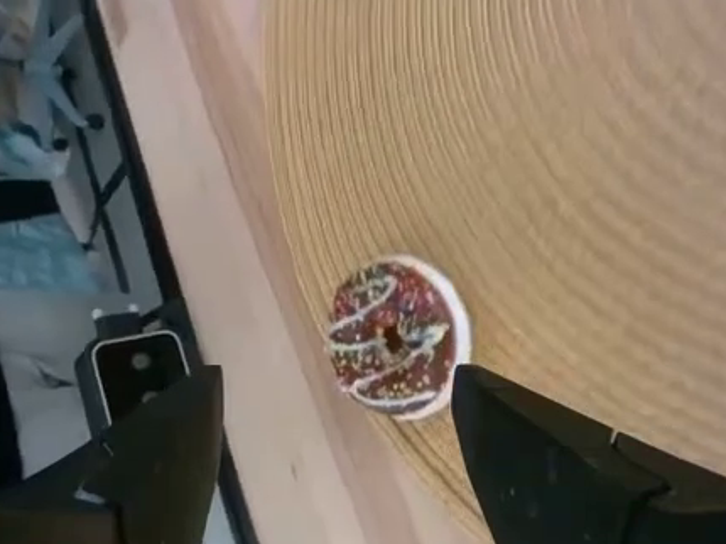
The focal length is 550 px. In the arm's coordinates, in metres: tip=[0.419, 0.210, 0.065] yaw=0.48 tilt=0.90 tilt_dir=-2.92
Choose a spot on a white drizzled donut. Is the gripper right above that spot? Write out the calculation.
White drizzled donut: at (399, 321)
Going straight down, the gripper lands at: (521, 345)
Gap right in the image ≈ -0.028 m
Gap up in the image ≈ 0.004 m
Image right, in the arm's axes = (cos(yaw), sin(yaw)) = (cos(0.48), sin(0.48)) = (0.887, 0.462)
Image up, in the arm's axes = (-sin(yaw), cos(yaw)) = (-0.462, 0.887)
Move = gap right * image right + gap up * image up = -0.028 * (0.887, 0.462) + 0.004 * (-0.462, 0.887) = (-0.027, -0.009) m
Goal = tip + move = (0.419, 0.210) + (-0.027, -0.009) = (0.392, 0.201) m
Length of the move = sqrt((-0.027)^2 + (-0.009)^2) = 0.028 m
Lined up (within 0.02 m)? 0.028 >= 0.02, so no
